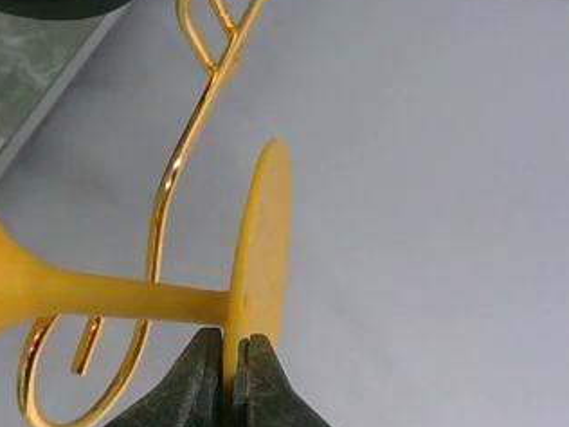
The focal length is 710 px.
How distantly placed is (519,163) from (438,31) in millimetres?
124

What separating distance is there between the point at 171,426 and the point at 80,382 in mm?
347

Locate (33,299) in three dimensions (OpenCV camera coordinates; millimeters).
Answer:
(-56, 19, 156)

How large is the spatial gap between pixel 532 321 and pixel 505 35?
0.678 feet

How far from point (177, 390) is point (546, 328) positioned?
30.2 cm

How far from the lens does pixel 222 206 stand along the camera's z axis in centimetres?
45.8

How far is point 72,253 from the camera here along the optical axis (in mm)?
466

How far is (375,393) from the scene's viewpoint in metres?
0.37

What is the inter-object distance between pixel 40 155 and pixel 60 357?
164 mm

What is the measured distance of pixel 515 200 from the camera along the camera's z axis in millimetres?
409

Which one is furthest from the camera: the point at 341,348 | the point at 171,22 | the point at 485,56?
the point at 171,22

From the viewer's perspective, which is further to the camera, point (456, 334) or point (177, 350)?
point (177, 350)

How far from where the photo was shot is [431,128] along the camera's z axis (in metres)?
0.45

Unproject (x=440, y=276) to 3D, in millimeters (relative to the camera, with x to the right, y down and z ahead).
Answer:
(86, 35, 395)

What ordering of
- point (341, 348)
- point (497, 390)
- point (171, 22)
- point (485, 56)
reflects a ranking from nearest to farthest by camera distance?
1. point (497, 390)
2. point (341, 348)
3. point (485, 56)
4. point (171, 22)

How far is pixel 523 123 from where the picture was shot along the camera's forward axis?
1.435 ft

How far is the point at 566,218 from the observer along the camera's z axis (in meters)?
0.40

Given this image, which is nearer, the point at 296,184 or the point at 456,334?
the point at 456,334

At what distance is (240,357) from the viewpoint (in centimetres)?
12.1

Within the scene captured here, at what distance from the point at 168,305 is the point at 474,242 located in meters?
0.28

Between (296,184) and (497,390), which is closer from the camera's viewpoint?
(497,390)

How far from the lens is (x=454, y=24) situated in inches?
19.52

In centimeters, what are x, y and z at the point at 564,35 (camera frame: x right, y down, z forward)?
(18.0, -11.4, 46.7)
